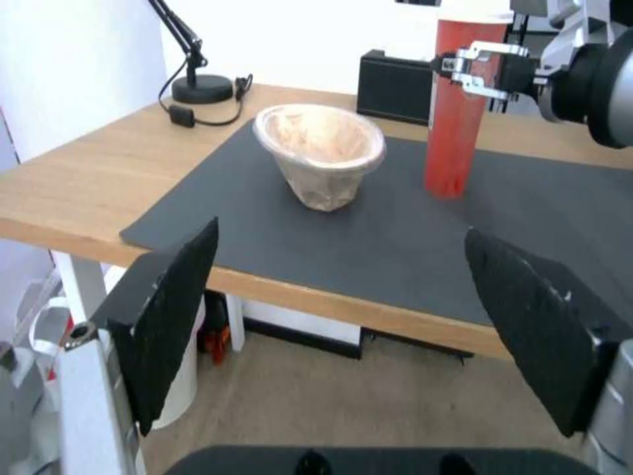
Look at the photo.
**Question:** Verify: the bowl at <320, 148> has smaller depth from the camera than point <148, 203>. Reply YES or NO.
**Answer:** NO

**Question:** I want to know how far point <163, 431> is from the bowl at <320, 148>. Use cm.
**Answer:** Best guess: 92.9 centimeters.

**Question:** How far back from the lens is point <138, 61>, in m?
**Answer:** The camera is 1.004 meters from point <138, 61>.

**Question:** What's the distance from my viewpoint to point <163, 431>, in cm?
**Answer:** Roughly 102.8 centimeters from the viewpoint.

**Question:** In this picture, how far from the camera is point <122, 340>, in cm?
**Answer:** About 7.5 centimeters.

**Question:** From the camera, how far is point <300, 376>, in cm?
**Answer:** I'd say 119.5 centimeters.

